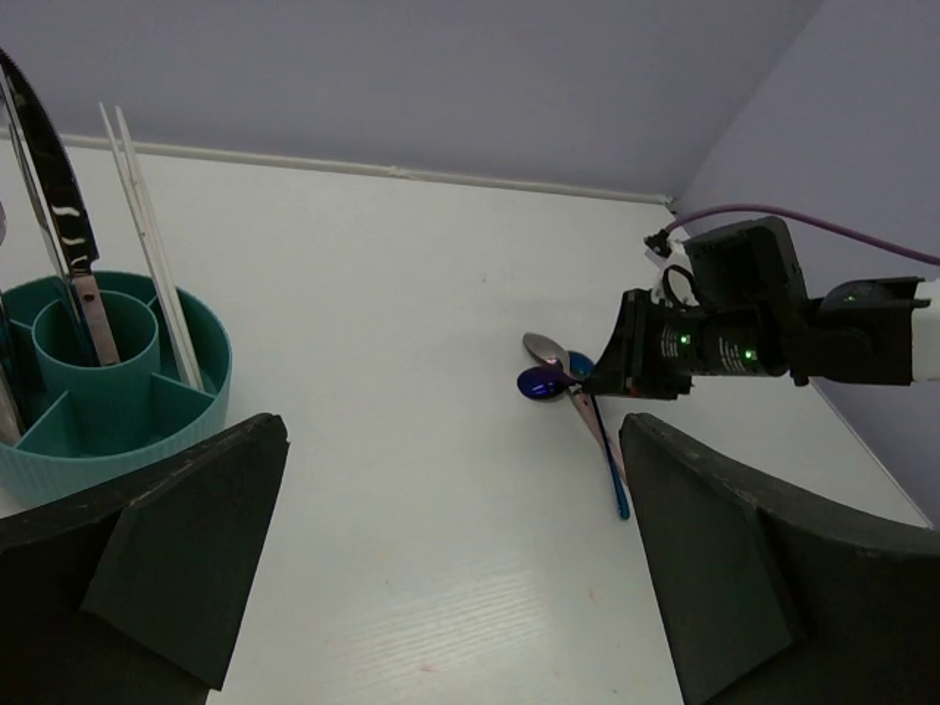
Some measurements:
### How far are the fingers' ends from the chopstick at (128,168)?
approx. 35.2 cm

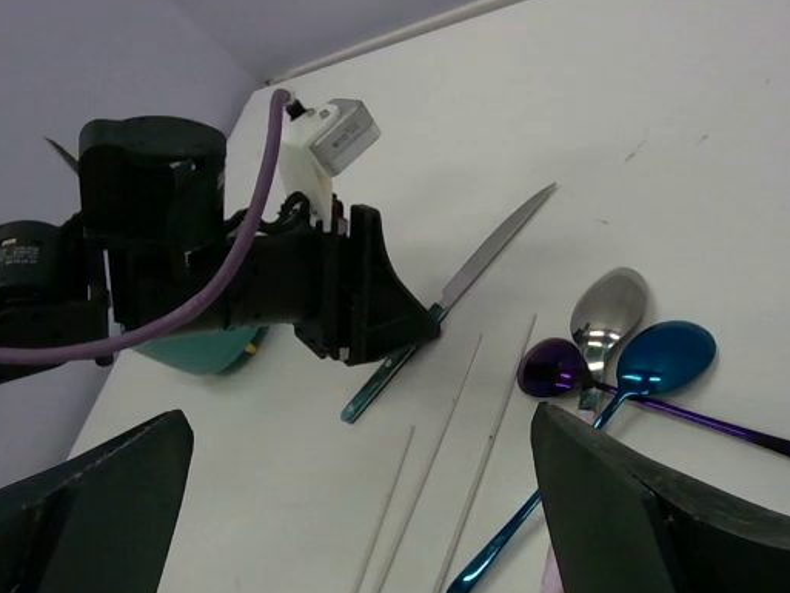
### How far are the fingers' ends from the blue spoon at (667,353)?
approx. 22.9 cm

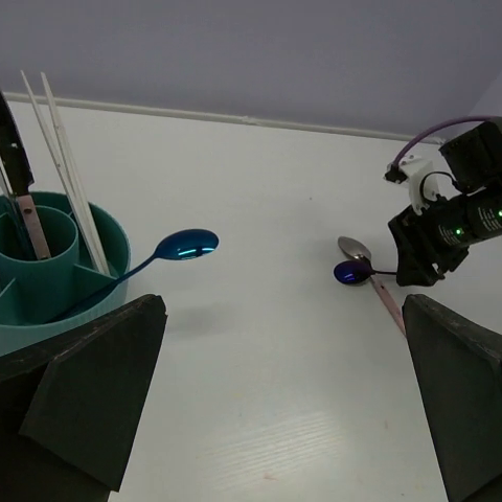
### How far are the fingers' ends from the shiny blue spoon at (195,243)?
approx. 23.6 cm

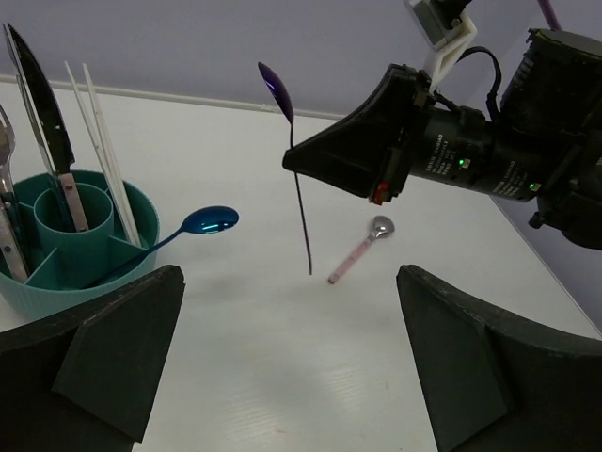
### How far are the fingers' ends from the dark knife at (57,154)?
approx. 28.8 cm

